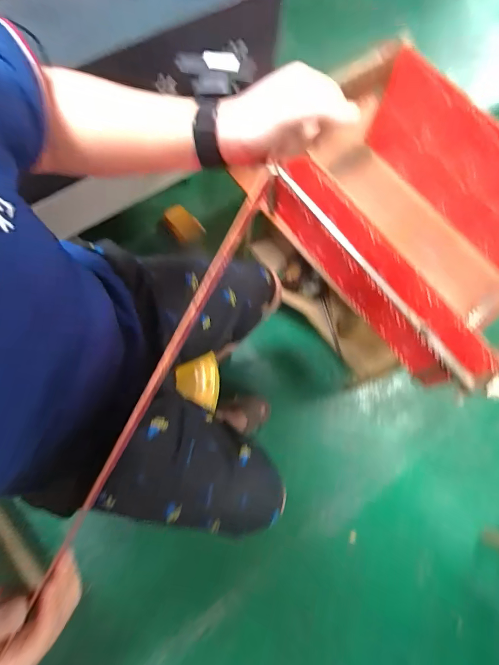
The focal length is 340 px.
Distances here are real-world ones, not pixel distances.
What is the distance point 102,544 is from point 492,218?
1416 millimetres

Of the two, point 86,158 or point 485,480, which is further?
point 485,480

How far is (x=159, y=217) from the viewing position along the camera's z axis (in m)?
1.357

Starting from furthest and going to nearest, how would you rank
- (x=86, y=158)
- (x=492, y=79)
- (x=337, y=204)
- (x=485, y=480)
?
(x=492, y=79) > (x=485, y=480) > (x=337, y=204) > (x=86, y=158)

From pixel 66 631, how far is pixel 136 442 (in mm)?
940

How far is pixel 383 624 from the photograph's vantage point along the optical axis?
3.354 feet

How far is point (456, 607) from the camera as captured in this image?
3.424ft

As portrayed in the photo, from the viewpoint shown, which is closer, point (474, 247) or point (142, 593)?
point (474, 247)

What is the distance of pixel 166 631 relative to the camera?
37.98 inches

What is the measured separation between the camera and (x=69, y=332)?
1.244ft

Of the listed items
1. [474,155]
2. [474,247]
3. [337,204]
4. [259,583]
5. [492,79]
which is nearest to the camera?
[337,204]

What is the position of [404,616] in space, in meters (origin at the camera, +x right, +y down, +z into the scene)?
(0.469, 0.864, 1.034)

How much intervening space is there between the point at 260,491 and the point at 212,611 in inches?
27.34

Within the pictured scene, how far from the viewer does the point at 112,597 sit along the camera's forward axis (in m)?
1.031

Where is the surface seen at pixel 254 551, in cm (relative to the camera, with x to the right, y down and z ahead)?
(1.6, 71.8, 111.6)

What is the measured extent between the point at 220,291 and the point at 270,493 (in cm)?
36.6

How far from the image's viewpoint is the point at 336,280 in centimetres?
72.4

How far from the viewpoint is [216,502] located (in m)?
0.551

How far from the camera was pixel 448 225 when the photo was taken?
0.795m

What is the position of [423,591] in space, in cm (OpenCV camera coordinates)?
(55.1, 82.0, 107.7)

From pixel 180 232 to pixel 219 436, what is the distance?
2.998 ft

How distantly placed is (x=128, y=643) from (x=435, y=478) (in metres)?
1.098
